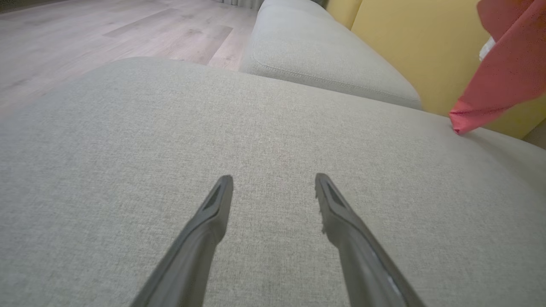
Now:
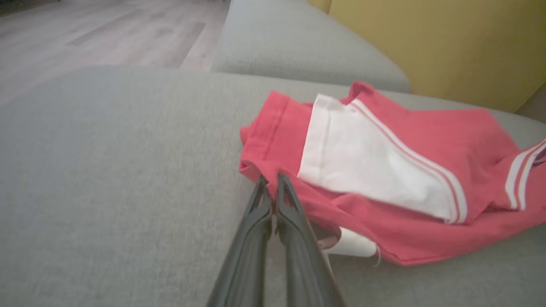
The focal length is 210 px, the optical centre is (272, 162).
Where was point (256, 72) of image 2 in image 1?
[280, 77]
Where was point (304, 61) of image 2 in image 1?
[324, 71]
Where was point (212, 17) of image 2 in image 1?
[239, 22]
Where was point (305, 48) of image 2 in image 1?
[326, 60]
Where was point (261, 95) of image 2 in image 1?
[286, 95]
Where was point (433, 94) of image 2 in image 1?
[442, 114]
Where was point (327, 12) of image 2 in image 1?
[350, 28]
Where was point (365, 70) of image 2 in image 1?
[379, 85]
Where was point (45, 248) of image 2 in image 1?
[126, 182]
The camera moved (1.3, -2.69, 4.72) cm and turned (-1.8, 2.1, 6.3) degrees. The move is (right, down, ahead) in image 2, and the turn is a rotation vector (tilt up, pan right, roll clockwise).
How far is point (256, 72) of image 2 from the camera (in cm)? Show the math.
Same point in image 1: (280, 77)
Lens distortion: small
Corrected for the turn = (280, 77) rotated by (1.8, -2.1, -6.3) degrees = (263, 69)
Shift in x = 263 - 256 = 7 px, too small to triangulate
Estimated depth ≈ 49.6 cm
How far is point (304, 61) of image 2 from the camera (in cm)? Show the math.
Same point in image 1: (324, 71)
Lens distortion: small
Corrected for the turn = (324, 71) rotated by (1.8, -2.1, -6.3) degrees = (306, 59)
Shift in x = 306 - 304 = 2 px, too small to triangulate
Estimated depth ≈ 51.4 cm
